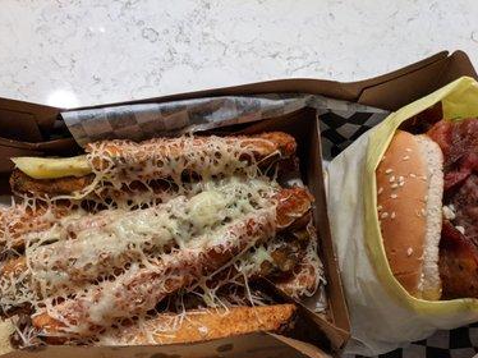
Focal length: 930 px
(1) depth of the hamburger
Measure in cm. Return JSON.
Solution: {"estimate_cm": 48.1}
(2) What's the depth to the sesame seed bun (cm)? Return JSON.
Solution: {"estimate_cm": 47.4}
(3) How far apart, point to point, are the sesame seed bun at [412, 211] and the hamburger at [453, 209] (cm)? Return JSON.
Solution: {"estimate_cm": 2.4}
(4) Depth order question: does the surface at [106, 3] come after the surface at [154, 313] going away from the camera? Return JSON.
Solution: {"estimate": true}
(5) Calculate the distance from the surface at [154, 313] to the surface at [106, 3]. Measure in cm. Return JSON.
Solution: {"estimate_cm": 22.3}
(6) Give me the depth of the surface at [430, 357]. Measure in cm. Return JSON.
Solution: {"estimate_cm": 54.0}
(7) how far away is the surface at [430, 357] from the surface at [401, 243]
Measure in cm. Return JSON.
Solution: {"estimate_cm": 9.5}
